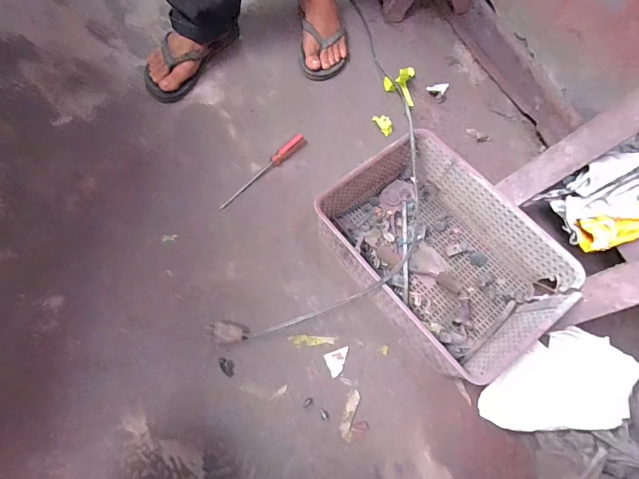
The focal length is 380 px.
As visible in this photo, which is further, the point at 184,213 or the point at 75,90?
the point at 75,90

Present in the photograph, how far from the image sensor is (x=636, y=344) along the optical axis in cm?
68.7

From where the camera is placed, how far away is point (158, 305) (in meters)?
0.583

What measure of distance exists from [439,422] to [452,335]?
130 mm

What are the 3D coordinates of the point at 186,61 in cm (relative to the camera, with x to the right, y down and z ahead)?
(-26.9, -35.8, 73.6)

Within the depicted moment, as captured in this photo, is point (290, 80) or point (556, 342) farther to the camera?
point (290, 80)

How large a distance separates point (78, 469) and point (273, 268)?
1.276 feet

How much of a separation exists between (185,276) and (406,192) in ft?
1.391

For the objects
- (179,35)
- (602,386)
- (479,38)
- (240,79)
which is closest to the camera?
(602,386)

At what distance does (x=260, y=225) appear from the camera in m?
0.662

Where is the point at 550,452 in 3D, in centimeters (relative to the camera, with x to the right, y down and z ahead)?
(32.6, 30.4, 56.8)

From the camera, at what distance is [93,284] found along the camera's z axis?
0.588 meters

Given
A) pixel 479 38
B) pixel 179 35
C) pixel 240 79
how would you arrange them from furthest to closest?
pixel 479 38
pixel 240 79
pixel 179 35

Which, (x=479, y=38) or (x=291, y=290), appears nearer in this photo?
(x=291, y=290)

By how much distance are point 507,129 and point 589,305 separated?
0.429 m

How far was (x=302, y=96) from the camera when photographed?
0.811 metres

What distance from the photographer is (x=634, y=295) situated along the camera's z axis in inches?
21.29

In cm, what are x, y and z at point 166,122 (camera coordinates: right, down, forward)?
(-30.5, -23.1, 72.3)

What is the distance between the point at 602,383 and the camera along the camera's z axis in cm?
61.3

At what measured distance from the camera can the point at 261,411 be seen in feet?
1.782

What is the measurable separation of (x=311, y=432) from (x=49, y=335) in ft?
1.395

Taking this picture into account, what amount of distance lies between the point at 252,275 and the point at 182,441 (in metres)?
0.263

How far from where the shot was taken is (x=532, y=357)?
619mm
